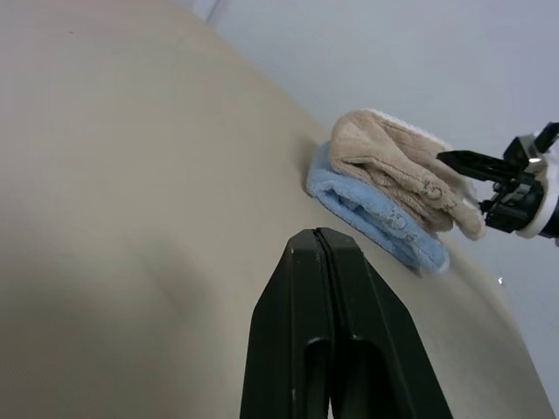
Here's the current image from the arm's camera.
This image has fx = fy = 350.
Can you tell how far the spot at pixel (327, 157) is from the camera? Use cm. Answer in JSON.
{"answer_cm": 36.3}
What's the distance to the spot at pixel (436, 182) from the camera position? Use cm. Answer in JSON.
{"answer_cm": 32.9}
what is distance of the spot at pixel (553, 132) to the camera
Use cm. Answer in JSON.
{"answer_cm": 31.2}
Work out how far the spot at pixel (355, 150) is from the spot at pixel (534, 206). Use cm. Answer in JSON.
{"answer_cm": 17.3}
